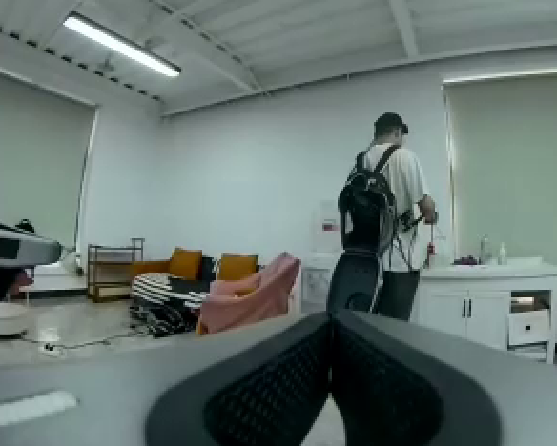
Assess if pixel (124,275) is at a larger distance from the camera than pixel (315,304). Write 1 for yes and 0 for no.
1
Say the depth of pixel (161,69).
2.47 m.
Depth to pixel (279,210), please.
3.15 m.
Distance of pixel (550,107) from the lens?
1.75 m.
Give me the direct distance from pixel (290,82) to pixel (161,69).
1.34 m.
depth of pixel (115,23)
2.21 m.
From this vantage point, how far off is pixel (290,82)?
2.89 m.
